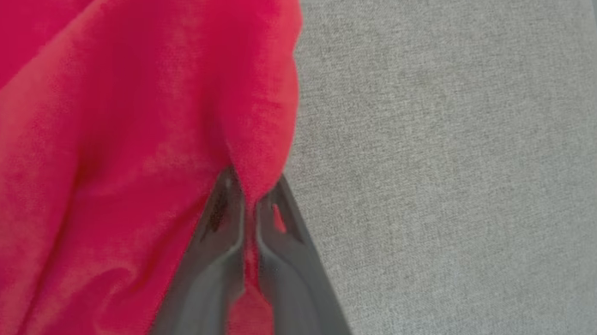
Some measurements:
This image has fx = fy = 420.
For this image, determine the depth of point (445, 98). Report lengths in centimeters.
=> 20.2 cm
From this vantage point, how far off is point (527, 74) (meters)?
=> 0.218 m
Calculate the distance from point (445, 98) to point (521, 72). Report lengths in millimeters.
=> 48 mm
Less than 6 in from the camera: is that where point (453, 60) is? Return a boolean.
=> false
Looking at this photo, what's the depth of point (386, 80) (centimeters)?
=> 18.9 cm
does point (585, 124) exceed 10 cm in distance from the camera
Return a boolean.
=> true
